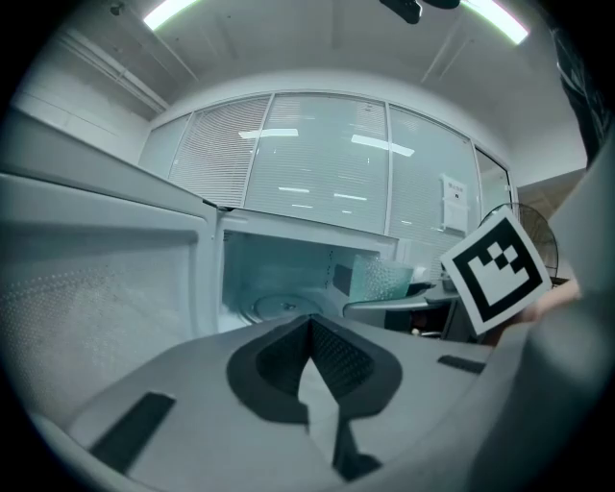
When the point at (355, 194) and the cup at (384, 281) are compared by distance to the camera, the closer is the cup at (384, 281).
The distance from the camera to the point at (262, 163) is 98.8 centimeters.
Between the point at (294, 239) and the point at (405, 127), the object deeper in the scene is the point at (405, 127).
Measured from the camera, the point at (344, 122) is 92.4 centimeters away.
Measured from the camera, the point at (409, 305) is 10.3 centimeters away.
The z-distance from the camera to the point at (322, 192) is 95.0 centimeters.
